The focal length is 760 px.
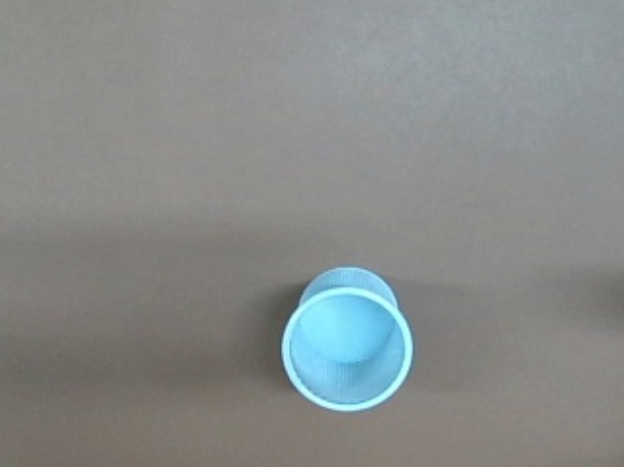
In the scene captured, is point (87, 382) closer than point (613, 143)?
No

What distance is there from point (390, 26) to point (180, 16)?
157mm

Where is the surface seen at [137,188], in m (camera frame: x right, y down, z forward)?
(-0.138, -0.035, 0.604)

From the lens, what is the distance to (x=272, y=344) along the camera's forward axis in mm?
619

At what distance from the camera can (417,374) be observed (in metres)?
0.620

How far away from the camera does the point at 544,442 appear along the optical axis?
2.052 ft

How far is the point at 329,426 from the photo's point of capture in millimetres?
628

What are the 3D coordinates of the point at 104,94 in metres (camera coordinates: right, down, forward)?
(-0.161, -0.106, 0.594)

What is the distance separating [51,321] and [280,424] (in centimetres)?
21.0

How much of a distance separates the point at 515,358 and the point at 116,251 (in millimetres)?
336

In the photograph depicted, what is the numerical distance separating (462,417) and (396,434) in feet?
0.188

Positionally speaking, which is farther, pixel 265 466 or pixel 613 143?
pixel 265 466

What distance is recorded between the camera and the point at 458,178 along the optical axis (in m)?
0.596

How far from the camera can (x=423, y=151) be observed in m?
0.594

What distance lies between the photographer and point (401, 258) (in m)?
0.607

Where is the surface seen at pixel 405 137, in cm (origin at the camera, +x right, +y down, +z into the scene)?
(7.2, -7.2, 59.3)

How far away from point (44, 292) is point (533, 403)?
0.415m

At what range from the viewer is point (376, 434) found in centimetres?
62.8

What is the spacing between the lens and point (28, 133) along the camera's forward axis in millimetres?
600

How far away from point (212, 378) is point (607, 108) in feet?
1.234
